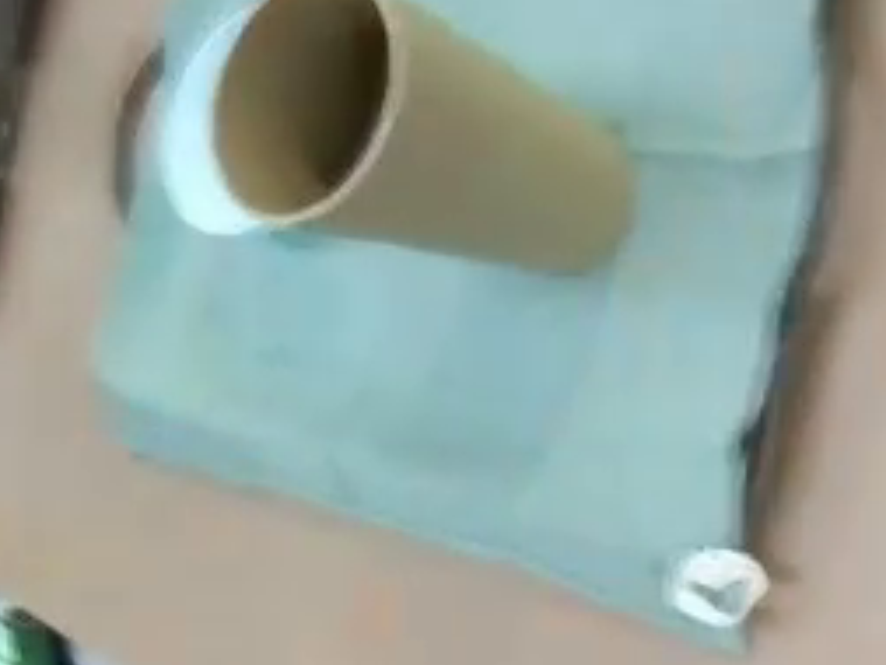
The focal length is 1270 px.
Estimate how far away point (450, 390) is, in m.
0.538
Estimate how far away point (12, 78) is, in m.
0.839
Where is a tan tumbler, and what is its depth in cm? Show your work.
Pixel: (439, 138)
Endpoints: (407, 246), (444, 21)
Size in pixels = sqrt((444 - 407)^2 + (246 - 21)^2) = 228 px
Real size ≈ 7.5 cm
Depth = focal length * real size / size in pixels = 1270 * 7.5 / 228 = 41.8 cm
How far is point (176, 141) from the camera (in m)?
0.609
